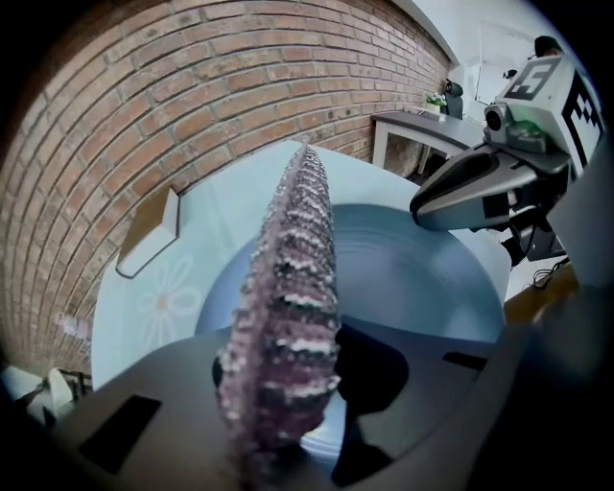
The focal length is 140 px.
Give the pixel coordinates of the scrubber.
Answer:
(287, 308)

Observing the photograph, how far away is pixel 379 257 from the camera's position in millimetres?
136

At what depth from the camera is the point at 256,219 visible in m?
0.214

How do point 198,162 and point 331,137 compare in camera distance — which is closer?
point 198,162

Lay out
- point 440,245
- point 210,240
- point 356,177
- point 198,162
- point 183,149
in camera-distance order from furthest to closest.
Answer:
point 198,162, point 183,149, point 356,177, point 210,240, point 440,245

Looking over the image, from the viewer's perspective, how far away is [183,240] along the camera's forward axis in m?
0.221

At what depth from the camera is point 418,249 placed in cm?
12.0

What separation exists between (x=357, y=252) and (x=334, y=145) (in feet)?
2.079

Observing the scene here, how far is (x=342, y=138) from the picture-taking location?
0.579 meters

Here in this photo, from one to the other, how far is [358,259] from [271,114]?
508 mm

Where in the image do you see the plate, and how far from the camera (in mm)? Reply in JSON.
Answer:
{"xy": [422, 279], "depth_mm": 111}

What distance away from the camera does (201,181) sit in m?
0.367

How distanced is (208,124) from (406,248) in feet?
1.699

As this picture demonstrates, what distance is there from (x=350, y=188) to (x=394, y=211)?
0.351 ft

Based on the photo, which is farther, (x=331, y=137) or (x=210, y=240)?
(x=331, y=137)

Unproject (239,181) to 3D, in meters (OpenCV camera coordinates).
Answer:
(-0.153, -0.141, 0.303)

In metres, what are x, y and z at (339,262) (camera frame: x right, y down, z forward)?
(0.034, 0.020, 0.143)

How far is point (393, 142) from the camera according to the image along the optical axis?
0.818 m

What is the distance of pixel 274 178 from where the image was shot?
27.8cm
